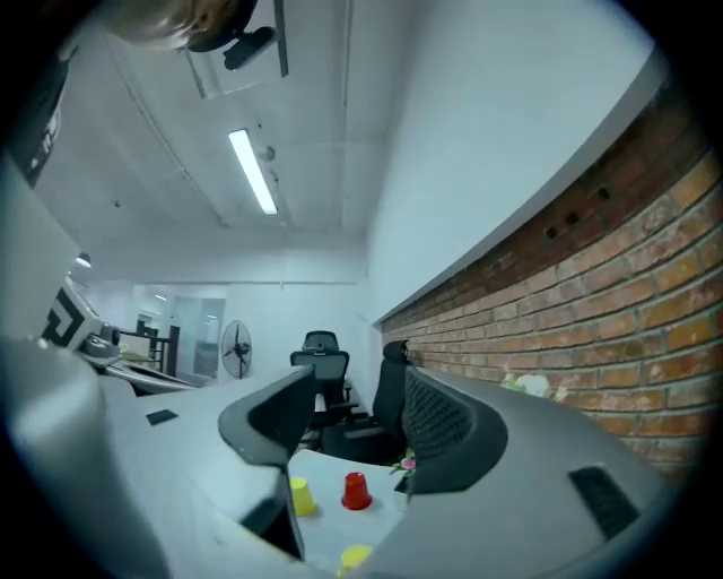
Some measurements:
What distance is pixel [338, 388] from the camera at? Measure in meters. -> 1.412 meters
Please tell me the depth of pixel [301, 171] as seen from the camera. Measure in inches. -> 76.3 inches
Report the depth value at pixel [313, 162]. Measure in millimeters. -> 1831 millimeters
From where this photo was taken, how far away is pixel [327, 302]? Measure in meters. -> 2.699 meters
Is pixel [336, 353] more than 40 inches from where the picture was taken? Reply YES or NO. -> YES
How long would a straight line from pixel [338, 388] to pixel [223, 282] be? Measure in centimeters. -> 280.2 centimeters
